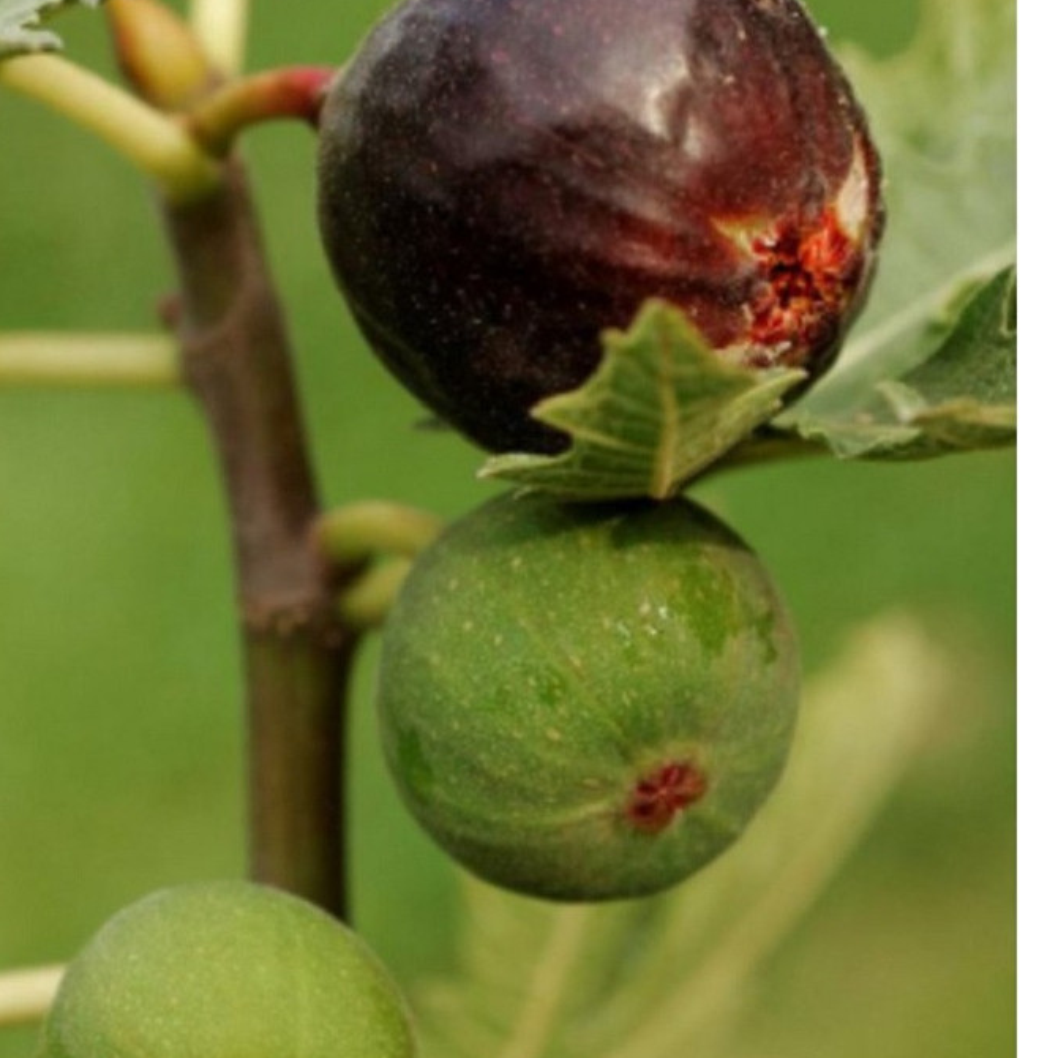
**Question:** What is the depth value of the fig stalk at pixel (288, 678)?
**Answer:** 14.0 inches

**Question:** Looking at this photo, what's the depth of the unripe green fig at pixel (585, 692)?
**Answer:** 12.8 inches

**Question:** For this image, determine the depth of the ripe purple fig at pixel (596, 168).
**Answer:** 12.3 inches

**Question:** What's the straight distance from the fig stalk at pixel (288, 678) over to the unripe green fig at pixel (585, 692)?
**Answer:** 1.6 inches

**Question:** From this vantage point, how far off is the point at (280, 1024)?
**Answer:** 12.6 inches

**Question:** Based on this photo, what's the distance between the ripe purple fig at pixel (596, 168) and the point at (280, 1024)?
**Answer:** 2.8 inches

**Question:** Range to the point at (580, 79)?
**Answer:** 12.3 inches

